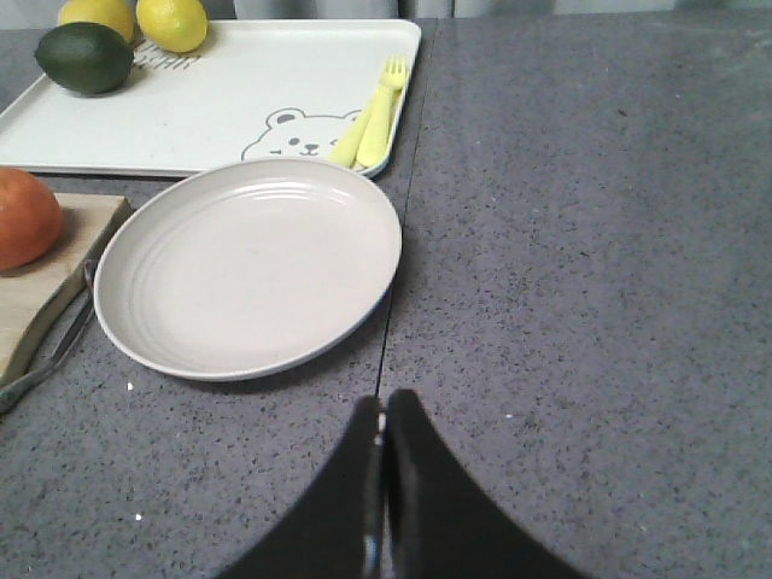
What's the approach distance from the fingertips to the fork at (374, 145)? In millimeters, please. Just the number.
386
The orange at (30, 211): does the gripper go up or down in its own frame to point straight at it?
down
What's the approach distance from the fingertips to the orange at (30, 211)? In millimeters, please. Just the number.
282
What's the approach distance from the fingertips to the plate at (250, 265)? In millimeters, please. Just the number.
291
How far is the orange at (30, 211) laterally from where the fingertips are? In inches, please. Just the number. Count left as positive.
+9.2
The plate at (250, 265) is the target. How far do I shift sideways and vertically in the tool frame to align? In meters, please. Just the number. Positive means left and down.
(+0.097, +0.068)
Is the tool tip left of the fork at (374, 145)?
No.
